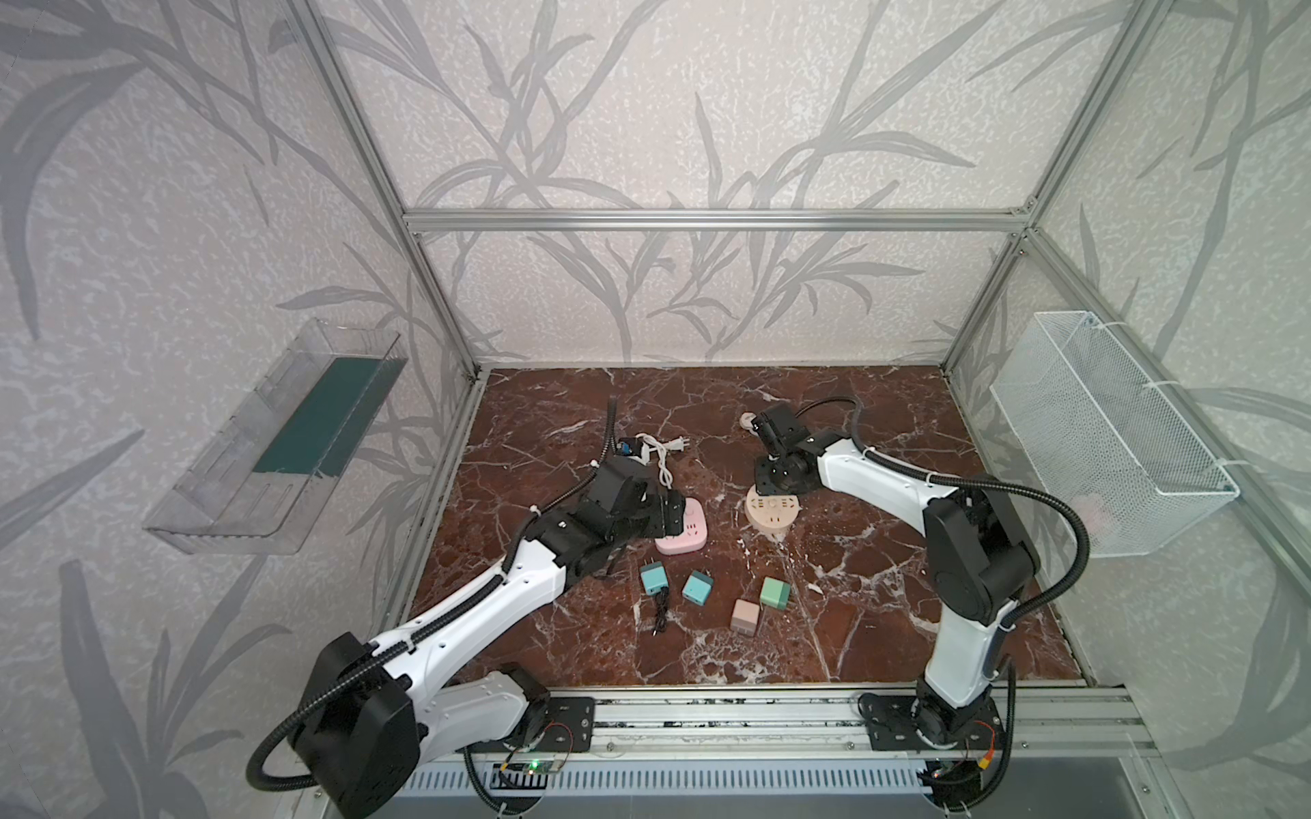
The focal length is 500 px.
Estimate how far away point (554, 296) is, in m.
1.130
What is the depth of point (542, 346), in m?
1.240
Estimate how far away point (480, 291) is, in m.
1.112
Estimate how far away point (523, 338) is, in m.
1.219
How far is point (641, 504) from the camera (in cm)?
72.2
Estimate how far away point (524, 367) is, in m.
1.249
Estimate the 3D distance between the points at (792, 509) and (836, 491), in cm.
30.1
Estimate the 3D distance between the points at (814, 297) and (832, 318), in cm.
8.1
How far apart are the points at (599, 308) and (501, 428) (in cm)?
35.1
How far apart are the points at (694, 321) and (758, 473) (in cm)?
46.6
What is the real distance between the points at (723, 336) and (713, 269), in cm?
19.2
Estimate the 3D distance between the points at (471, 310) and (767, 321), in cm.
68.4
